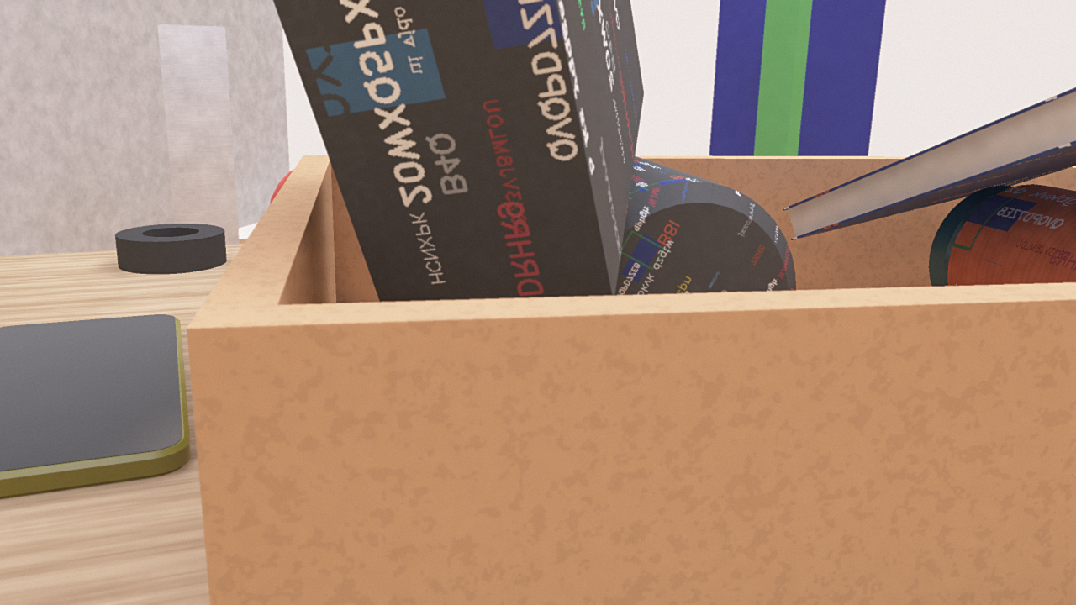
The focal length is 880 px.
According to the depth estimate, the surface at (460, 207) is 8.9 in from the camera.
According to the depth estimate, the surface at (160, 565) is 8.4 in from the camera.
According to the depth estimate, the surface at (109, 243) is 153.4 in from the camera.
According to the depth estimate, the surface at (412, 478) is 6.4 in from the camera.
